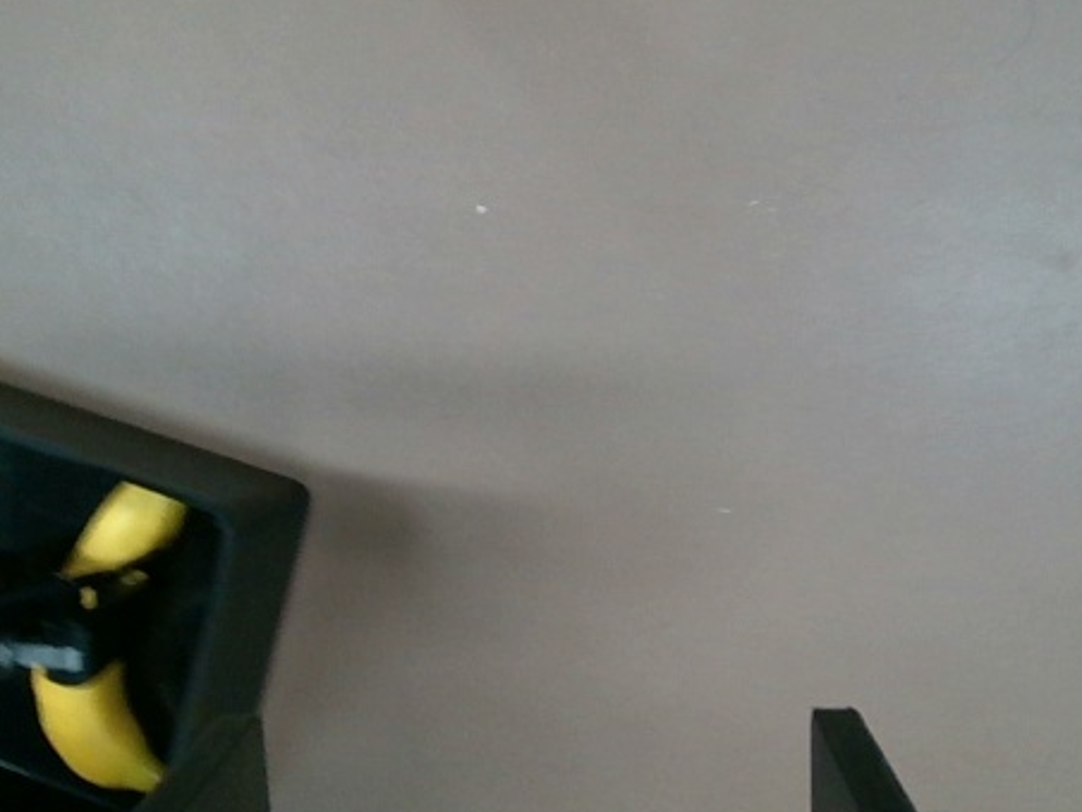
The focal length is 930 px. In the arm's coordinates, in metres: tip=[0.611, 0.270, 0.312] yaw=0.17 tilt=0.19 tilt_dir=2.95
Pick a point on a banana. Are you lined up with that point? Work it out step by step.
Banana: pixel (87, 722)
Spot straight below the gripper: (685, 479)
Gap right in the picture ≈ -0.291 m
Gap up in the picture ≈ -0.116 m
Picture right, in the arm's axes = (cos(yaw), sin(yaw)) = (cos(0.17), sin(0.17)) = (0.986, 0.169)
Picture up, in the arm's axes = (-sin(yaw), cos(yaw)) = (-0.169, 0.986)
Move = gap right · picture right + gap up · picture up = -0.291 · (0.986, 0.169) + (-0.116) · (-0.169, 0.986) = (-0.267, -0.164) m
New position = tip + move = (0.611, 0.270) + (-0.267, -0.164) = (0.344, 0.106) m
Length of the move = √((-0.267)² + (-0.164)²) = 0.313 m
Lined up (within 0.02 m)? 0.313 ≥ 0.02, so no
